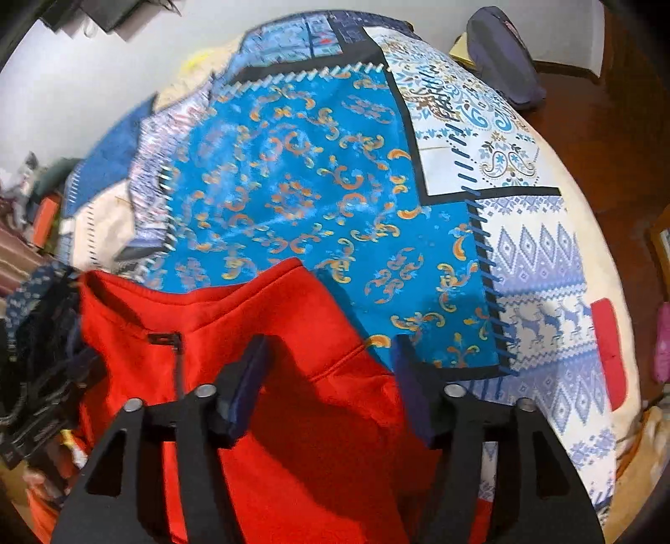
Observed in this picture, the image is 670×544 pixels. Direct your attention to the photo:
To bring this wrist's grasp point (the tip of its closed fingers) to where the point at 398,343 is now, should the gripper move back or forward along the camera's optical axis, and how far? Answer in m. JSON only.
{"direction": "back", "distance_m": 0.025}

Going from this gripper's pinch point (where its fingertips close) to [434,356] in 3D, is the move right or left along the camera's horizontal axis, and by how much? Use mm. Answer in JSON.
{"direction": "right", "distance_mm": 56}

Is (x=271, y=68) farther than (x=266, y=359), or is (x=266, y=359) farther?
(x=271, y=68)

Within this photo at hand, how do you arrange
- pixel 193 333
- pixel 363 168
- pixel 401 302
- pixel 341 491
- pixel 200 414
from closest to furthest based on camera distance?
pixel 200 414 < pixel 341 491 < pixel 193 333 < pixel 401 302 < pixel 363 168

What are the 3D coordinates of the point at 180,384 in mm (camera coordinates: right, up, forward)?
(-80, -59, 116)

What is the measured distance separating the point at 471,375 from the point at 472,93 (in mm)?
224

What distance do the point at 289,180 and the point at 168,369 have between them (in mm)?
152

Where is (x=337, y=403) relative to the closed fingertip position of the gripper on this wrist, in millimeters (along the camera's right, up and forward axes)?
(4, -22, -20)

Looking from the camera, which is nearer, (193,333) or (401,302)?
(193,333)

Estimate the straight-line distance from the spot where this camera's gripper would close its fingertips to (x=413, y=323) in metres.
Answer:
0.048

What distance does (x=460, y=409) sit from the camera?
0.063 metres

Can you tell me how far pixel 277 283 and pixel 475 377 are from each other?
11.4 cm

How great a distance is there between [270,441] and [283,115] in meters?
0.218

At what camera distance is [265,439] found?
0.326 ft

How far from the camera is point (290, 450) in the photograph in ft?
0.322

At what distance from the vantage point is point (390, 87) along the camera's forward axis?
16.8cm

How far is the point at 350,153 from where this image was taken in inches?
6.81

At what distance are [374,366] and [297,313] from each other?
4.5 centimetres

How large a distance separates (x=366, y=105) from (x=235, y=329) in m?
0.184

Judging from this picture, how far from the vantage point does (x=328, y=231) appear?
0.173 metres

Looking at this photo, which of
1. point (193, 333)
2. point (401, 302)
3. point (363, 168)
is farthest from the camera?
point (363, 168)

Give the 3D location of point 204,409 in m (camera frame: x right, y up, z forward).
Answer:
(-0.037, -0.040, 0.064)

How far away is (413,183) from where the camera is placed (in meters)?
0.166

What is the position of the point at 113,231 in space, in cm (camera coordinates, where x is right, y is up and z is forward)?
(-33.5, 7.0, 29.8)

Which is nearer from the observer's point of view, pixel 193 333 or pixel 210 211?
pixel 193 333

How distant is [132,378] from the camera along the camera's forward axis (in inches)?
4.73

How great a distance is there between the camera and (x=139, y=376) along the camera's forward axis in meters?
0.122
